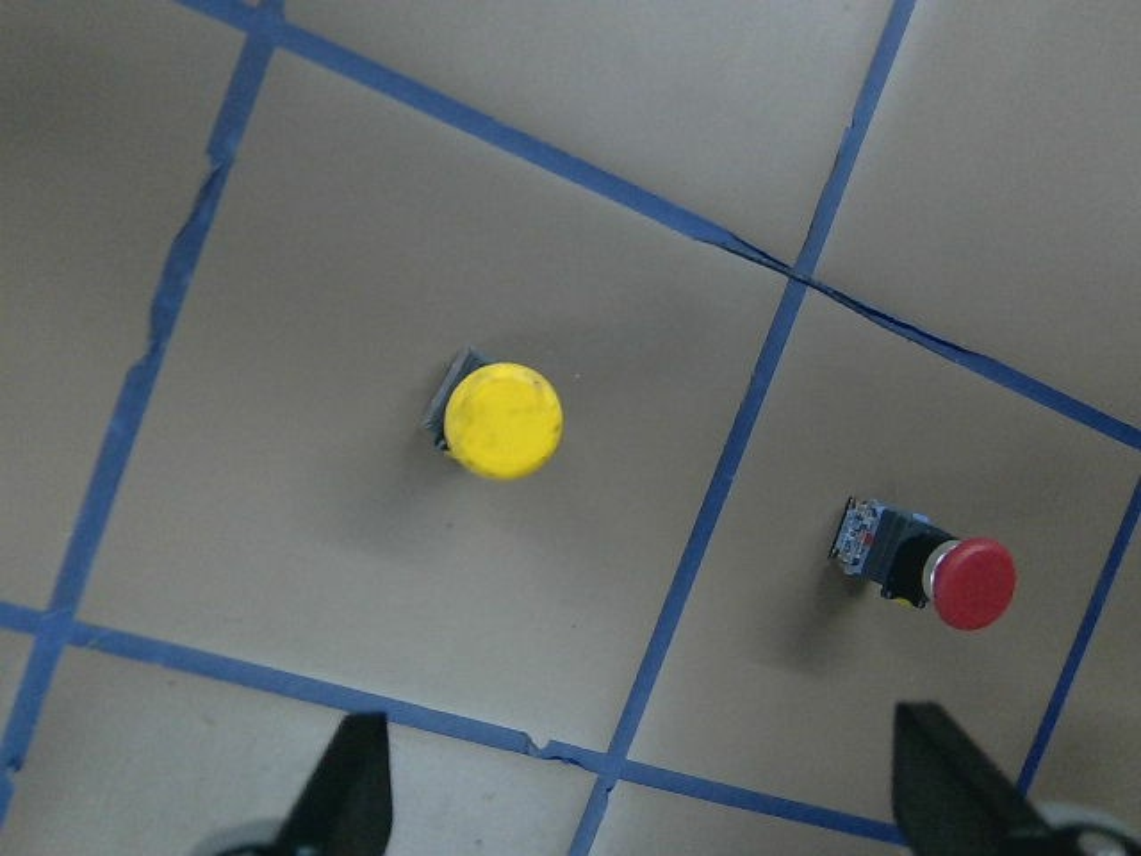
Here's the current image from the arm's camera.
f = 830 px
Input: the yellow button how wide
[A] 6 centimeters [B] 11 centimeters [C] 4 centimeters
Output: C
